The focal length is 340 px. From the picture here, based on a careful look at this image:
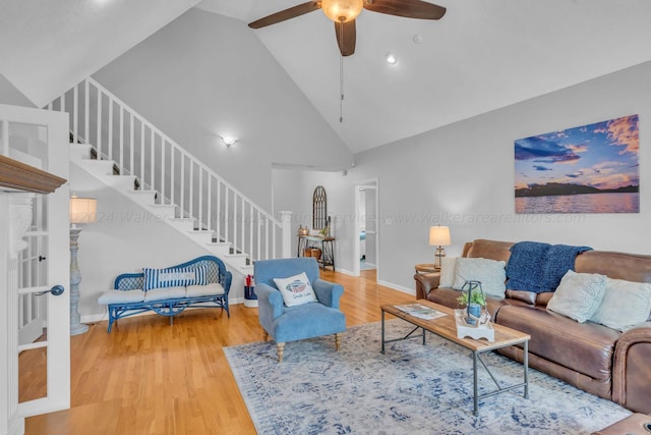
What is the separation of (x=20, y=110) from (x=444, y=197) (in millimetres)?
4661

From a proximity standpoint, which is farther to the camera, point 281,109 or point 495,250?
point 281,109

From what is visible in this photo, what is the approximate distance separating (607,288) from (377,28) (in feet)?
12.0

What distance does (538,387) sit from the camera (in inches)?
99.5

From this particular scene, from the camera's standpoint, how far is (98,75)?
500 centimetres

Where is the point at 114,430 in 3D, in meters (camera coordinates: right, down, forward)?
(-1.28, 1.28, 2.05)

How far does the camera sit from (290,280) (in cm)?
343

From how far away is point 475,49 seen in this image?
3.69 m

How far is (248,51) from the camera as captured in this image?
5.79 metres

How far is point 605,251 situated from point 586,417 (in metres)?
1.68

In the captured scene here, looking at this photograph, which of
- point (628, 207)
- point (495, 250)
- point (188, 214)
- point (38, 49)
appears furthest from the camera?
point (188, 214)

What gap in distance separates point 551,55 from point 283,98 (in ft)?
13.7

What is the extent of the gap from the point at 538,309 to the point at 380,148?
4.00 metres

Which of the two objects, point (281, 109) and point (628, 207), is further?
point (281, 109)

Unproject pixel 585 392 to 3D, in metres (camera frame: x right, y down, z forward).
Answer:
(1.86, 1.25, 2.43)

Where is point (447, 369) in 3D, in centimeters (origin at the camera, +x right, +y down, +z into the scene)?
(101, 126, 282)

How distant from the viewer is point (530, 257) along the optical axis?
11.4 ft

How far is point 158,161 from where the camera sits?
5422 millimetres

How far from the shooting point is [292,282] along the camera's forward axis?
11.2 ft

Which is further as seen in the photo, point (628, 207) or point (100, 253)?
point (100, 253)

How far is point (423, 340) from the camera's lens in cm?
335

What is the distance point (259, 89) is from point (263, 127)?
66 cm

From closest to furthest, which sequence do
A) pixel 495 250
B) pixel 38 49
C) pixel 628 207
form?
pixel 38 49 < pixel 628 207 < pixel 495 250
